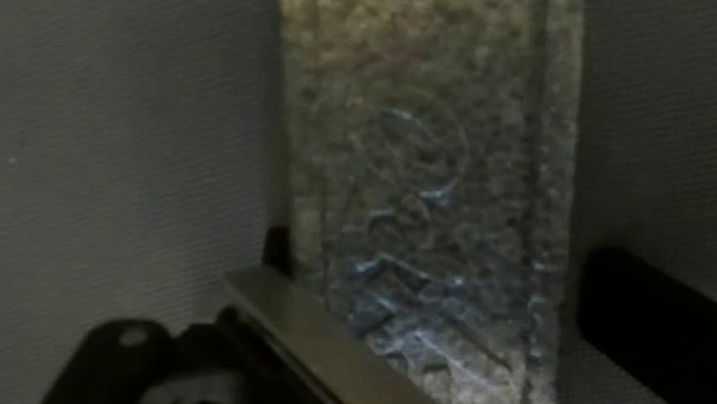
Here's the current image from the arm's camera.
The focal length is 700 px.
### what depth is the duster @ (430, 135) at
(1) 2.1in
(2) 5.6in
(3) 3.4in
2

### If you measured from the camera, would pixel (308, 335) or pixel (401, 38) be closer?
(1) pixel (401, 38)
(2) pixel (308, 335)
2

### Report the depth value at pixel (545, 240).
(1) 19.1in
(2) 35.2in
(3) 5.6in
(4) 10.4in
3

